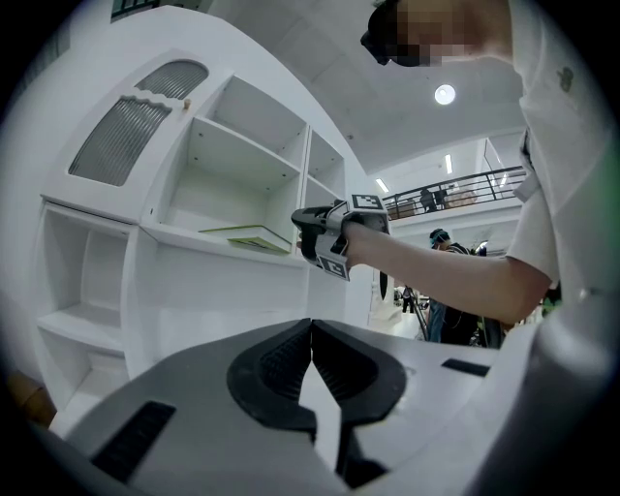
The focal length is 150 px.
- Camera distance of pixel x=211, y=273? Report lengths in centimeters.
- 47.0 cm.
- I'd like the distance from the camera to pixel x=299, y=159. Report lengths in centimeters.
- 54.3 cm.
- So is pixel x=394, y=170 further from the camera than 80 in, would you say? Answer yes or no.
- Yes.
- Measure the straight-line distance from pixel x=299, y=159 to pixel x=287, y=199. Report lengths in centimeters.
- 18.0 cm.
